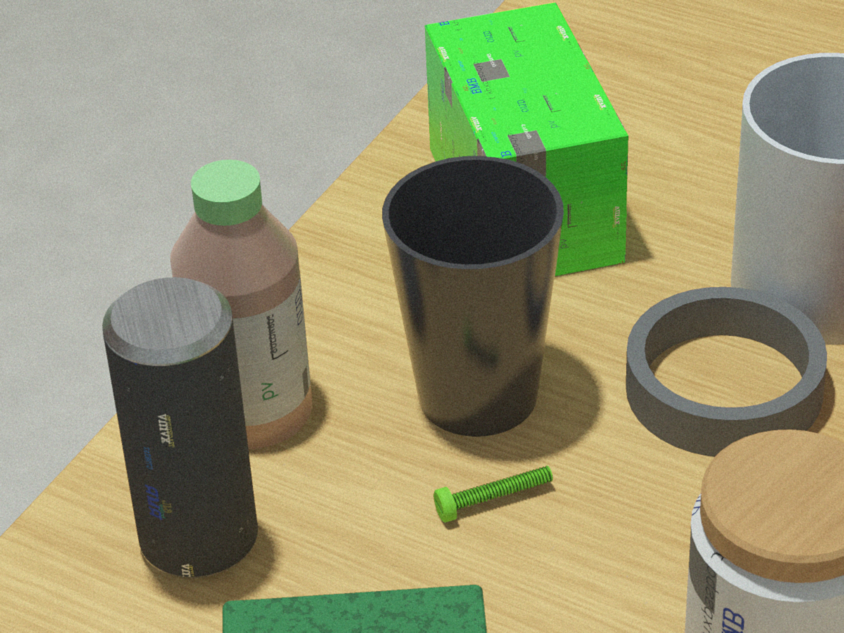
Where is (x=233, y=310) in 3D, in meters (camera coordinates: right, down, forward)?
(-0.083, -0.003, 1.006)

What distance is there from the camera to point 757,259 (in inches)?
42.90

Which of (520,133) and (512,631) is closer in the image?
(512,631)

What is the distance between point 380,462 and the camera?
1052 millimetres

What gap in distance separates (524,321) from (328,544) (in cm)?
13.1

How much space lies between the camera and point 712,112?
124.6 cm

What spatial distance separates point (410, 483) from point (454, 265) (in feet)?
0.379

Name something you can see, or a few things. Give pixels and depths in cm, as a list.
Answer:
- bottle (255,293): 100.2 cm

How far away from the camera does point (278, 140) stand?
2458mm

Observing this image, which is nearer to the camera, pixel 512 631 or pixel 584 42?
pixel 512 631

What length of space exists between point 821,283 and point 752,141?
0.077m

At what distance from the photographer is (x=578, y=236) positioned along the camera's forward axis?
1.133 meters

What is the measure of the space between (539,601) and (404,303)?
0.479 feet

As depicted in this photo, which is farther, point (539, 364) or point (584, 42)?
point (584, 42)

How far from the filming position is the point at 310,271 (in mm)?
1157

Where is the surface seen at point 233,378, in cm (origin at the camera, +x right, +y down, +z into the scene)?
(-7.8, 2.5, 94.4)

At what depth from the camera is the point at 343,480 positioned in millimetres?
1044

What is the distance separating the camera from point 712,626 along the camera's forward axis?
0.896m
